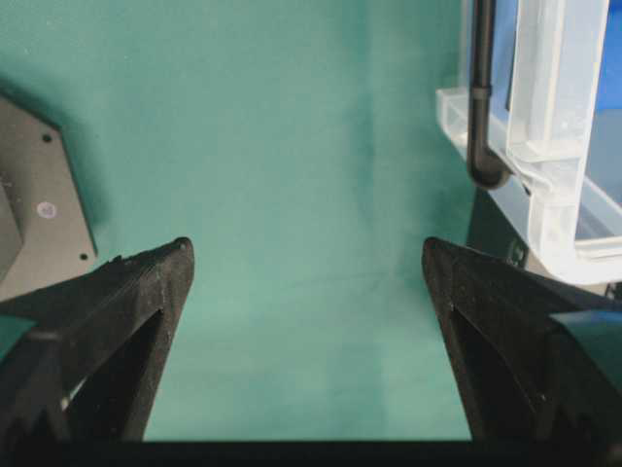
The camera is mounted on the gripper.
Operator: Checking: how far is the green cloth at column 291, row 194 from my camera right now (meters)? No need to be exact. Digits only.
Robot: 0.40
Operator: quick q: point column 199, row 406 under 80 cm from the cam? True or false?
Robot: true
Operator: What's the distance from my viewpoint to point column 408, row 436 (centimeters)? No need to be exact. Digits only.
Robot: 53
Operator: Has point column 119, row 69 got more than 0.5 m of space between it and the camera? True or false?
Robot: false
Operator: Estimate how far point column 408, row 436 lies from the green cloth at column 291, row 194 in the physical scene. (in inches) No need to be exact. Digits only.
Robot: 10
